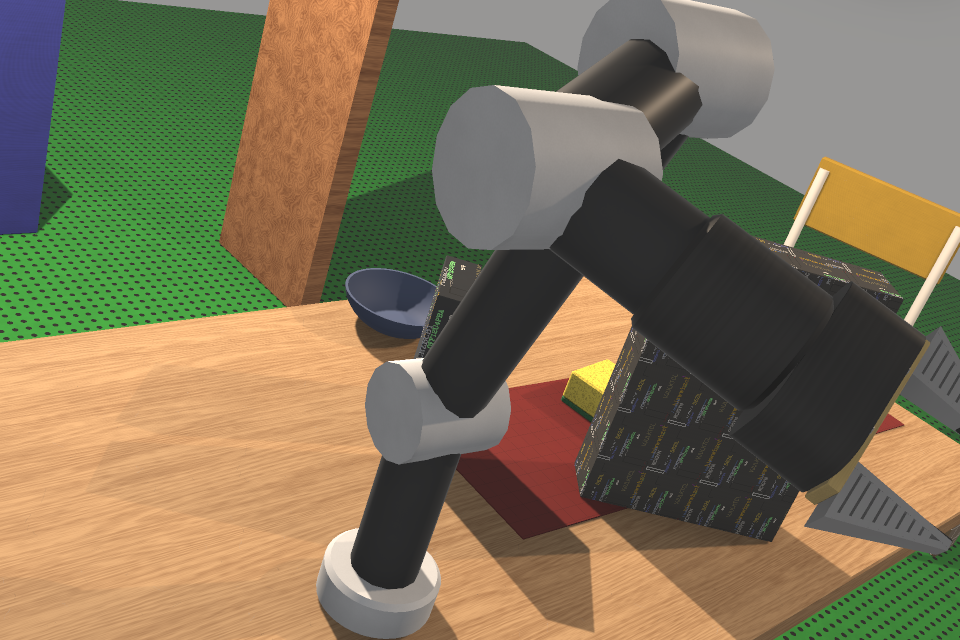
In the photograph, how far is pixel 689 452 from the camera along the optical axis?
1.002 metres

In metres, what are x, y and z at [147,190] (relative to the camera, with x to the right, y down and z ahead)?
(-1.079, -0.420, 3.425)

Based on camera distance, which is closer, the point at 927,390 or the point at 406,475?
the point at 927,390

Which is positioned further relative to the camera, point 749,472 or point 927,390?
point 749,472

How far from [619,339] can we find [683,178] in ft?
13.933

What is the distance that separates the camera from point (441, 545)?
0.901 m

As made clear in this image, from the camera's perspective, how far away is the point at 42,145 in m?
2.842

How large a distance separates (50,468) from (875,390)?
65.4cm

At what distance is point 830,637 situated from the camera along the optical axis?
8.018 ft

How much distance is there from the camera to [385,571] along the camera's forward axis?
0.775 m

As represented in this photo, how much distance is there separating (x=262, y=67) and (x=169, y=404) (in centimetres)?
219.2

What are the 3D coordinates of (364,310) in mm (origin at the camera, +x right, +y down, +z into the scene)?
(-126, -10, 1153)

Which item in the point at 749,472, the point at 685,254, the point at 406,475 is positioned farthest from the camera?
the point at 749,472

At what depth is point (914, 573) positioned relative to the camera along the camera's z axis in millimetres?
2795

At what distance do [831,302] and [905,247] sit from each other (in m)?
2.616

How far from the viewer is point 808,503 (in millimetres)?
1148

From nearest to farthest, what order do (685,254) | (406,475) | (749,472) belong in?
(685,254) < (406,475) < (749,472)

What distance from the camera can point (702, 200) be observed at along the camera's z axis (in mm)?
5212

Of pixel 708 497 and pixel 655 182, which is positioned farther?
pixel 708 497

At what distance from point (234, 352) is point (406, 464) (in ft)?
1.286

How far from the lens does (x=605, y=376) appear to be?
1.173 m

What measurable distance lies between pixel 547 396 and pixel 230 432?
377 mm

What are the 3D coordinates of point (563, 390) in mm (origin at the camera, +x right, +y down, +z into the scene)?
(95, 80, 1200)
